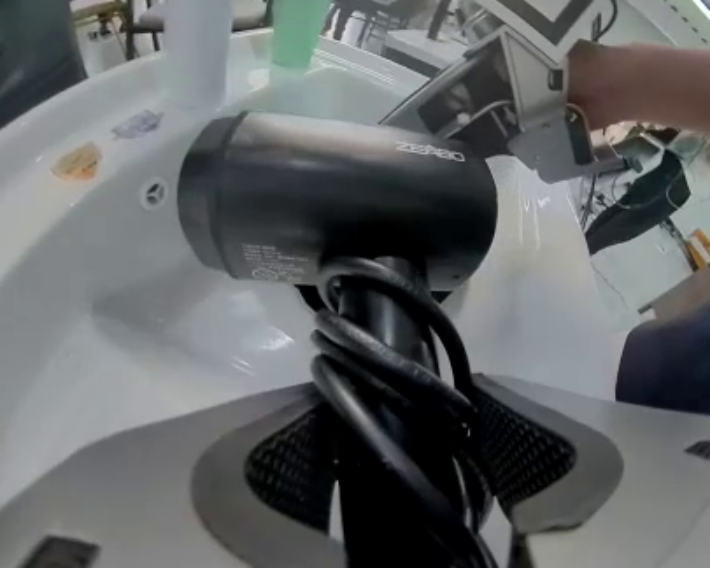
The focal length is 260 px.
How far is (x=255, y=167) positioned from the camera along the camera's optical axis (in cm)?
9.7

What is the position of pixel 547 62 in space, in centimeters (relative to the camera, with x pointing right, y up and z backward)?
(8.9, 10.6, -7.8)

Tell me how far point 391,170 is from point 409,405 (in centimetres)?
8.8

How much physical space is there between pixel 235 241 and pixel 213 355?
0.175 metres

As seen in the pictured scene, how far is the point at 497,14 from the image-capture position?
0.073 meters

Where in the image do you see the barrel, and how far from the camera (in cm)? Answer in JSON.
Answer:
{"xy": [339, 216], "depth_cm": 10.0}

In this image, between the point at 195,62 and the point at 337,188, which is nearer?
the point at 337,188

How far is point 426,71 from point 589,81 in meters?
0.696

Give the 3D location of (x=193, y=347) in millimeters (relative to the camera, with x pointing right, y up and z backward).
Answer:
(-148, -61, -233)

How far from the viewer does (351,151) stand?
0.322 feet

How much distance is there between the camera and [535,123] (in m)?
0.111

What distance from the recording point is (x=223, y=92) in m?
0.198

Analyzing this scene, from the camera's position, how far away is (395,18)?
57.74 inches

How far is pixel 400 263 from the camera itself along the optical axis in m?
0.102

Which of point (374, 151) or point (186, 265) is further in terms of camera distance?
point (186, 265)

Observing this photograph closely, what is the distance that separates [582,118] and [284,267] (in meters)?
0.193

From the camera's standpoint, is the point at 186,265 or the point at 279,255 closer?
the point at 279,255

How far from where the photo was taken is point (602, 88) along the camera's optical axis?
90 millimetres
